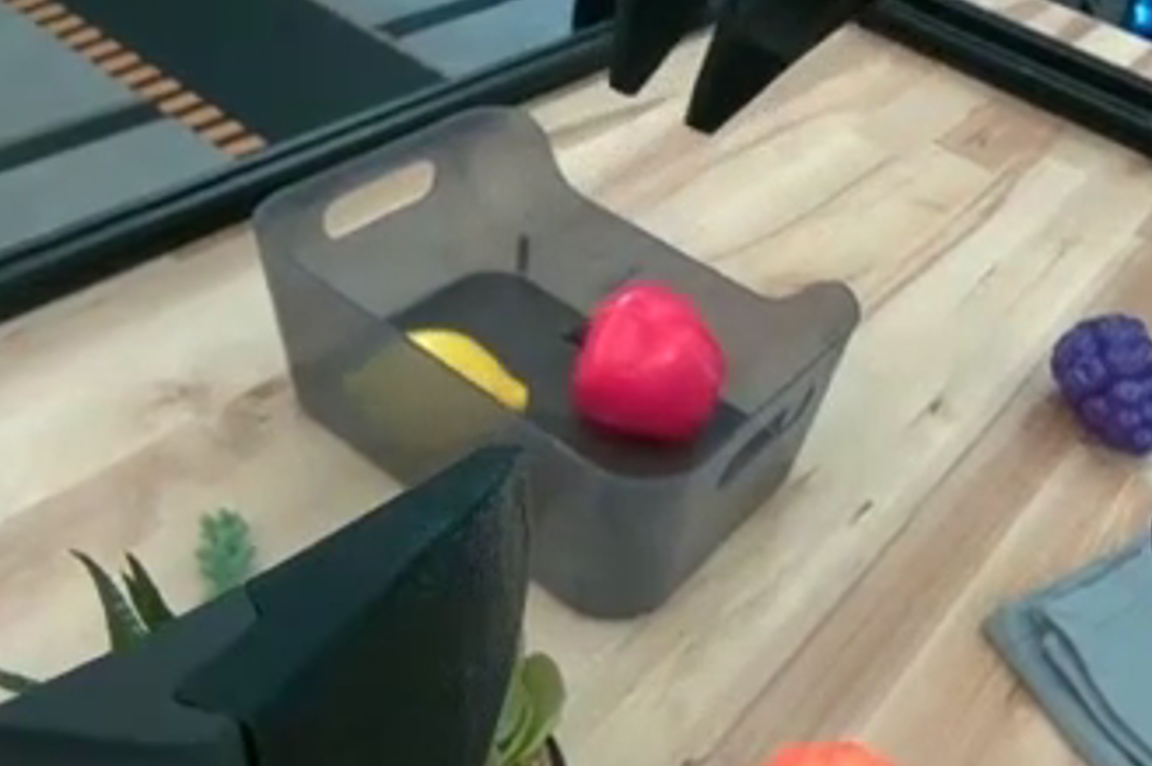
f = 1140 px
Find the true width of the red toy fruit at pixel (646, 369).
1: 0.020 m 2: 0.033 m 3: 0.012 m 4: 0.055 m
4: 0.055 m
